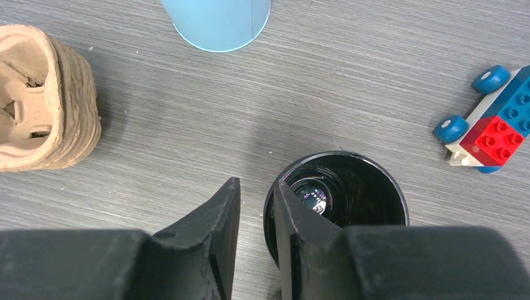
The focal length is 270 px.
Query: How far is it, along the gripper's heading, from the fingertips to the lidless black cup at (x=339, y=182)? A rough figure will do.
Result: 4 centimetres
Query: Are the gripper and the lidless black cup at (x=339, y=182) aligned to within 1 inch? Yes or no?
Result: no
